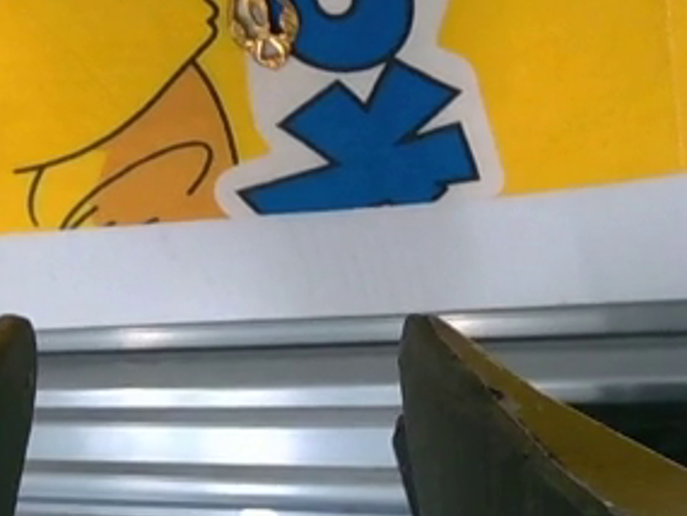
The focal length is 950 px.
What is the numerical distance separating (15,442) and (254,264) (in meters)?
0.185

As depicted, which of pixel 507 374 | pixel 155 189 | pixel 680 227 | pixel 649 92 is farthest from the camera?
pixel 155 189

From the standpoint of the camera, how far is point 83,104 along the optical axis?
0.285 m

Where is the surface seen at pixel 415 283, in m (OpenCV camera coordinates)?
(0.022, 0.008, 0.306)

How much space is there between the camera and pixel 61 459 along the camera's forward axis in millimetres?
396

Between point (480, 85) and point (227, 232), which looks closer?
point (480, 85)

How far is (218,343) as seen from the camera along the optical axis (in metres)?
0.345

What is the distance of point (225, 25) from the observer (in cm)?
26.2

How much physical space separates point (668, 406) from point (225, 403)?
15.3 centimetres

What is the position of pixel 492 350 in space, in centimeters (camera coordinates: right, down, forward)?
(4.8, 3.0, 31.8)

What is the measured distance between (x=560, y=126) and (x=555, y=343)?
0.079 metres

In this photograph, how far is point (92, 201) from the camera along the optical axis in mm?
309

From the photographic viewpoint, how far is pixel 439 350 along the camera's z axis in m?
0.129

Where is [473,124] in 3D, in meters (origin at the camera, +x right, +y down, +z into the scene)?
(0.036, -0.038, 0.267)

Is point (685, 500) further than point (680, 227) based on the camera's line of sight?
No

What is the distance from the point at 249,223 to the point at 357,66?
0.068 m

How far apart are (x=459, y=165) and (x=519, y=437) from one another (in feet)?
0.601

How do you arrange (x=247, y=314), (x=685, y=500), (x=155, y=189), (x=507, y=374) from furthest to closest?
(x=247, y=314) → (x=155, y=189) → (x=507, y=374) → (x=685, y=500)

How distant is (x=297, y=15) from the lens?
0.256 meters

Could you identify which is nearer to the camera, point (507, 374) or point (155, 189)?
point (507, 374)

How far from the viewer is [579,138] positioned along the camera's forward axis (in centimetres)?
26.4

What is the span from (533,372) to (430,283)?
0.045 m

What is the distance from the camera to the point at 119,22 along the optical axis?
26.6cm
